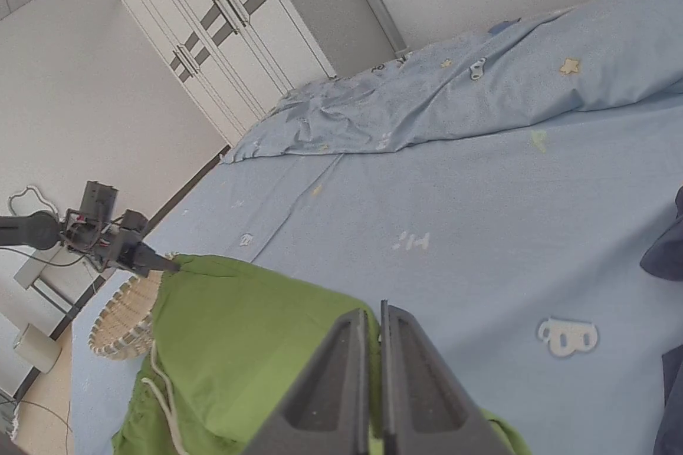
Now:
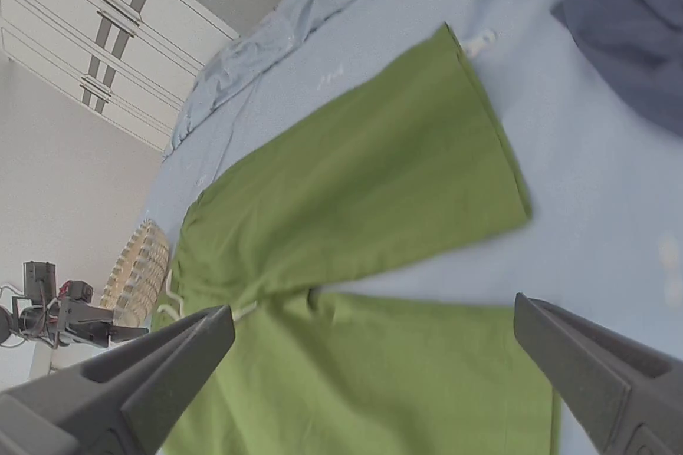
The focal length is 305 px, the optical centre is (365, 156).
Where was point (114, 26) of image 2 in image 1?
[222, 16]
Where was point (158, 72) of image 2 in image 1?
[249, 73]
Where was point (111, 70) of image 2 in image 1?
[206, 52]
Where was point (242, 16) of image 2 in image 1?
[345, 56]
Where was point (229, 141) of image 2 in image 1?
[287, 218]
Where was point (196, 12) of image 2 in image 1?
[303, 37]
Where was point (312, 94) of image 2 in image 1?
[386, 245]
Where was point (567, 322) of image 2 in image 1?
on the gripper
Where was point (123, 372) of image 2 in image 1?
on the gripper
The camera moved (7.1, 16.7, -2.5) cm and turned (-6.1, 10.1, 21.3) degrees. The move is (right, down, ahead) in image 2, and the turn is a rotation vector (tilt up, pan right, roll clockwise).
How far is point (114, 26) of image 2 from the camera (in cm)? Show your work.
Same point in image 1: (222, 16)
Lens distortion: too large to triangulate
Depth by eye ≈ 123.7 cm
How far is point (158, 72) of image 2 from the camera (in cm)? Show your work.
Same point in image 1: (249, 73)
Lens distortion: too large to triangulate
Depth by eye ≈ 151.0 cm
